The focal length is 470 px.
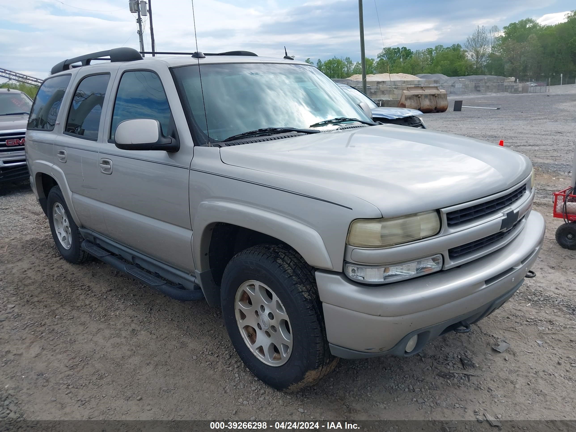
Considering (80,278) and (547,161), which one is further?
(547,161)

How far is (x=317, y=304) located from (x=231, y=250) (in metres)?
0.94

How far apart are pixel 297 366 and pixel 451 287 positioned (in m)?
0.93

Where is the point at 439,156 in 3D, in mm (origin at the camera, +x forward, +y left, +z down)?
(2787, -890, -350)

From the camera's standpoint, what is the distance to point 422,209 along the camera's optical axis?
7.32ft

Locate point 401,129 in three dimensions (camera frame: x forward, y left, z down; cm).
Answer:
(365, -87, -67)

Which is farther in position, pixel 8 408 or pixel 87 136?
pixel 87 136

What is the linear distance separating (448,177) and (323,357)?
1151 mm

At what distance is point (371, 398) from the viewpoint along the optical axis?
2801mm

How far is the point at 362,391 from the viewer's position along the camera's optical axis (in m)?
2.86

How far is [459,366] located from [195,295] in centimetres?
181

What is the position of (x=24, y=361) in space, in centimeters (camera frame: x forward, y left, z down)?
(334, 186, 103)

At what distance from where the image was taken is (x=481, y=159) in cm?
283

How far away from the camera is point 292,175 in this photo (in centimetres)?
252

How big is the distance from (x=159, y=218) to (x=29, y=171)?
2.99 meters

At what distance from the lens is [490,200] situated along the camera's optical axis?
2529 millimetres

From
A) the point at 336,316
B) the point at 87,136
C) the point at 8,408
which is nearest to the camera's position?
the point at 336,316

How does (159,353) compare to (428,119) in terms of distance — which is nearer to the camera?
(159,353)

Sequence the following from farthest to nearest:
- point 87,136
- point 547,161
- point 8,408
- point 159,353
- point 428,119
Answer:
point 428,119 → point 547,161 → point 87,136 → point 159,353 → point 8,408

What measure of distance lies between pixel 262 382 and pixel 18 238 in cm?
478

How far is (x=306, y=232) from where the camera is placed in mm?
2328

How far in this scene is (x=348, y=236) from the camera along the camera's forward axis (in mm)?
2217

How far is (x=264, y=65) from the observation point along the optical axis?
3734 mm
